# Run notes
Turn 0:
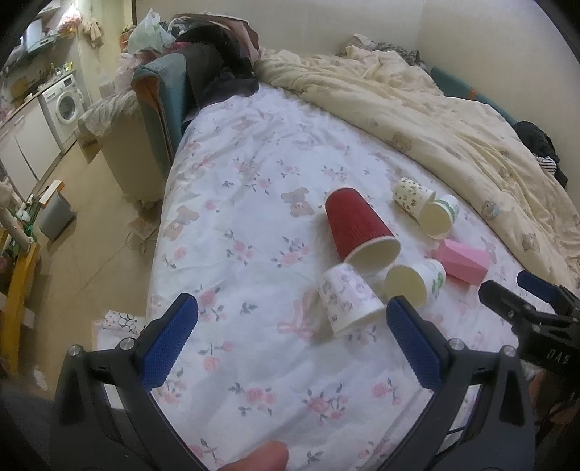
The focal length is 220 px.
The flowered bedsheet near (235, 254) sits 30.3 centimeters from the camera.
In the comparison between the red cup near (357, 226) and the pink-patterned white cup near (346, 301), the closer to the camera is the pink-patterned white cup.
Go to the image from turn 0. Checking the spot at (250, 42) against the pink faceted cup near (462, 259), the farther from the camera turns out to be the spot at (250, 42).
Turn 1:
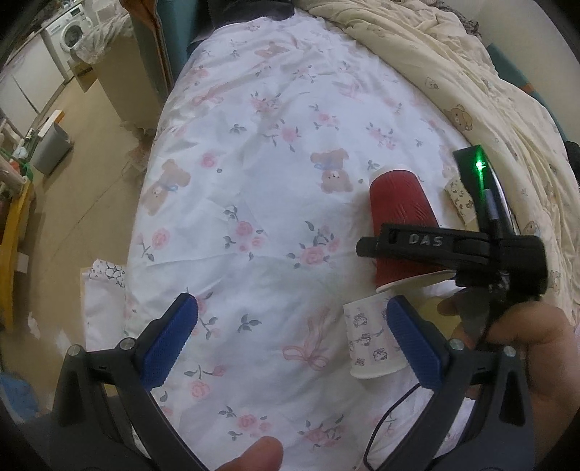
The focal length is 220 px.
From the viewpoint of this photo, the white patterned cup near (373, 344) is 16.0 centimeters away.
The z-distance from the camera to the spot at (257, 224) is 22.5 centimeters.
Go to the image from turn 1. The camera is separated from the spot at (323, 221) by 24.2 centimeters.
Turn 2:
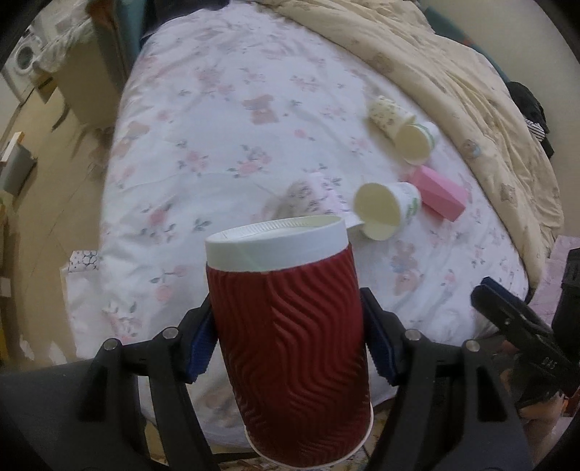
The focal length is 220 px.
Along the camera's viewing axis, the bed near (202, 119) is 26.6 centimeters out.
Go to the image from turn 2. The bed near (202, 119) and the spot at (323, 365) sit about 31.5 centimeters from each other.
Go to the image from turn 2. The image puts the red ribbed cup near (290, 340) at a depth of 7.1 centimeters.
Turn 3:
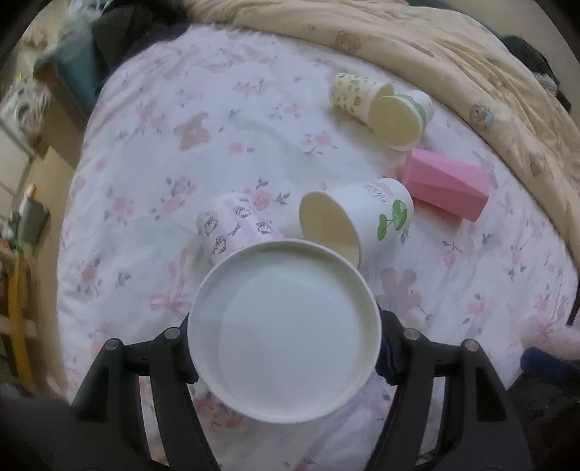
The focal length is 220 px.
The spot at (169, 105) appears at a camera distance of 26.8 centimeters.
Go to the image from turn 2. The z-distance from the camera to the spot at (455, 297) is 27.9 centimeters.
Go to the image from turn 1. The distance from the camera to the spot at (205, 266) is 19.7 centimeters.
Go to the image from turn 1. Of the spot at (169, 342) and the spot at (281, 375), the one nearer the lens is the spot at (169, 342).
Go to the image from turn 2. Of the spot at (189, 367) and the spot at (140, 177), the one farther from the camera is the spot at (140, 177).
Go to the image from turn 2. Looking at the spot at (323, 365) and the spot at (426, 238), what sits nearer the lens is the spot at (323, 365).
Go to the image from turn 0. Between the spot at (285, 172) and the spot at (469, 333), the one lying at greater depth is the spot at (285, 172).
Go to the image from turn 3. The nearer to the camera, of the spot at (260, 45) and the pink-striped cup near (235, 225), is the pink-striped cup near (235, 225).
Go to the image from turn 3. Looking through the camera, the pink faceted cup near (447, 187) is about 18.2 centimeters away.
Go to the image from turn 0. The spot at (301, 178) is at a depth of 41.9 centimeters.
